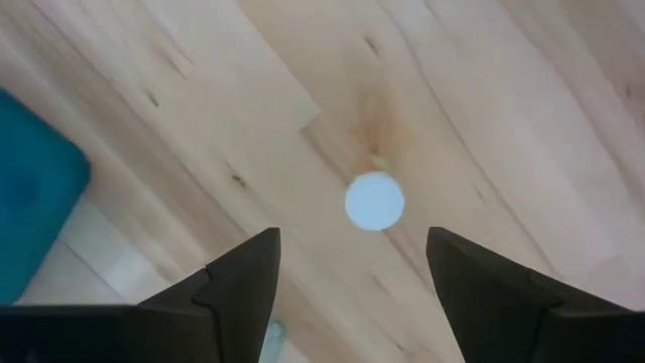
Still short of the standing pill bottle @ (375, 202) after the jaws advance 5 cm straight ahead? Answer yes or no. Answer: No.
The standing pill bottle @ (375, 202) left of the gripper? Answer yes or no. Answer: No.
